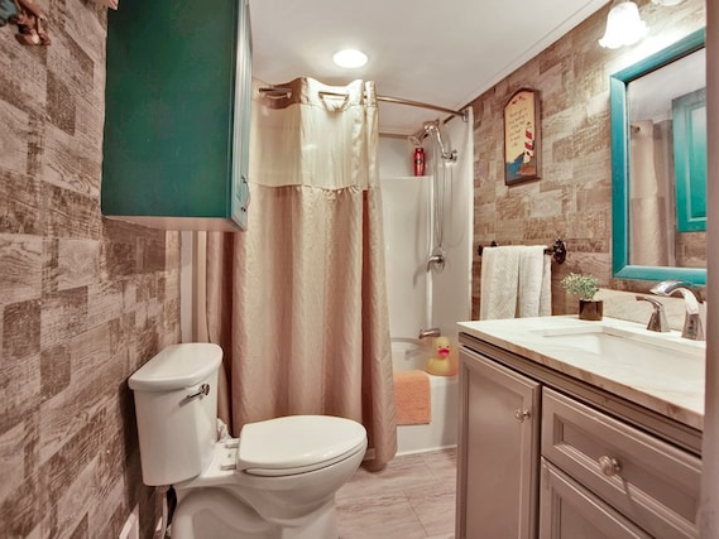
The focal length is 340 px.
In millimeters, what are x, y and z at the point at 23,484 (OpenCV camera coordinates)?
(-580, 371, 596)

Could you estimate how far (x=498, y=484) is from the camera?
100 centimetres

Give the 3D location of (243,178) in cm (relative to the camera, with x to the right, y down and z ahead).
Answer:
(-38, -30, 112)

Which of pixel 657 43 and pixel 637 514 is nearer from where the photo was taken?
pixel 637 514

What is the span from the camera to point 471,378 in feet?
3.77

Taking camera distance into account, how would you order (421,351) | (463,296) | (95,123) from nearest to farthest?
(95,123) < (463,296) < (421,351)

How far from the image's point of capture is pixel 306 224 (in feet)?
5.84

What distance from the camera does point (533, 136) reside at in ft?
5.37

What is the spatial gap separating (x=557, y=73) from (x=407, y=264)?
1523 mm

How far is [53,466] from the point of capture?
2.23ft

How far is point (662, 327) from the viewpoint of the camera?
1.04m

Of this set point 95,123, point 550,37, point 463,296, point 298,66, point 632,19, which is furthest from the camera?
point 463,296

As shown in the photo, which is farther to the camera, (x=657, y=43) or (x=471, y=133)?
(x=471, y=133)

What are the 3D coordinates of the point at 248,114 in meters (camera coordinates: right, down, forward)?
(-0.39, -0.54, 1.20)

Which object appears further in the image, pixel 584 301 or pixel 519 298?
pixel 519 298

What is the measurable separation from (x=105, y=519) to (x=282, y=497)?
0.49m

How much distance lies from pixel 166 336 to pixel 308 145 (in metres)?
1.14

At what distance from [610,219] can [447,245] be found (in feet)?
3.99

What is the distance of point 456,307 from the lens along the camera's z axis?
7.44 feet

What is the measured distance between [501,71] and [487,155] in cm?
44

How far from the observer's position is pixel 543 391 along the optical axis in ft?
2.74

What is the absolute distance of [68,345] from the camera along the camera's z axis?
74 centimetres

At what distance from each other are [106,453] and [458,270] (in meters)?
1.97
